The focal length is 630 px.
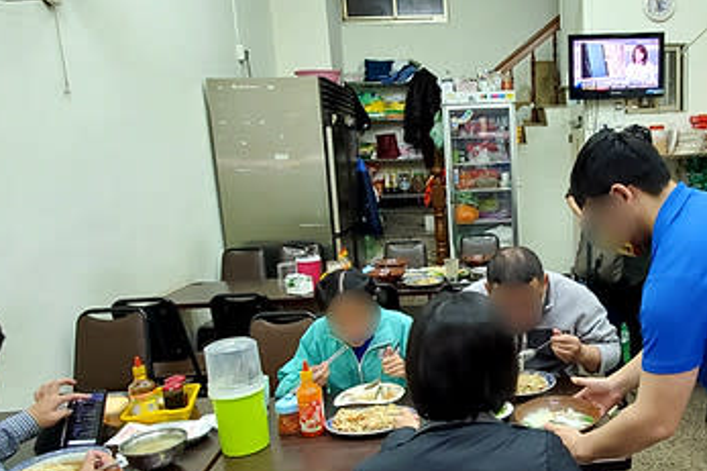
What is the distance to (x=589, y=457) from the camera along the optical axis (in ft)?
4.53

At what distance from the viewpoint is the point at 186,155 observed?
15.9 feet

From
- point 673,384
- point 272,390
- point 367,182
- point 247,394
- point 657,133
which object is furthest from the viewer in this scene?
point 367,182

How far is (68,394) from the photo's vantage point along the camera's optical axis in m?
2.20

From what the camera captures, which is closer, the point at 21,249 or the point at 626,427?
the point at 626,427

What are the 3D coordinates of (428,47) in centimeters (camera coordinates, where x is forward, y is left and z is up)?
(739, -96, 216)

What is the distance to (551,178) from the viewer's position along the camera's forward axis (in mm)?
6160

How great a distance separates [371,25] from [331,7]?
645 mm

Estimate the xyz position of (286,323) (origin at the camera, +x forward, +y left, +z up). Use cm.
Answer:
(286, 24, -38)

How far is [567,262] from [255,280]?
10.6 feet

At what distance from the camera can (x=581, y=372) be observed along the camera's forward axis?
2128 millimetres

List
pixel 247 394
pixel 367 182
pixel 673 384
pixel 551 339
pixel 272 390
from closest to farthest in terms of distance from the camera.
1. pixel 673 384
2. pixel 247 394
3. pixel 551 339
4. pixel 272 390
5. pixel 367 182

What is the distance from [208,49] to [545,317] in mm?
3870

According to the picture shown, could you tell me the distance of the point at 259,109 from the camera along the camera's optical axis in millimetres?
5211

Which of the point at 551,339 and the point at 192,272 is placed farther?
the point at 192,272

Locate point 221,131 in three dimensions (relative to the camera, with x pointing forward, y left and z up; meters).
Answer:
(5.24, 0.90, 0.78)

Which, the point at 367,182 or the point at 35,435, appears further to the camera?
the point at 367,182

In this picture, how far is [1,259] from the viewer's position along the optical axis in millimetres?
2996

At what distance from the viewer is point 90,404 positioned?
211 centimetres

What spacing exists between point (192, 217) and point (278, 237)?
29.0 inches

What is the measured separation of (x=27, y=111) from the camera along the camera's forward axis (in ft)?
10.6

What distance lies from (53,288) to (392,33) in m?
5.27

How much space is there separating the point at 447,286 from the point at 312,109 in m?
1.90
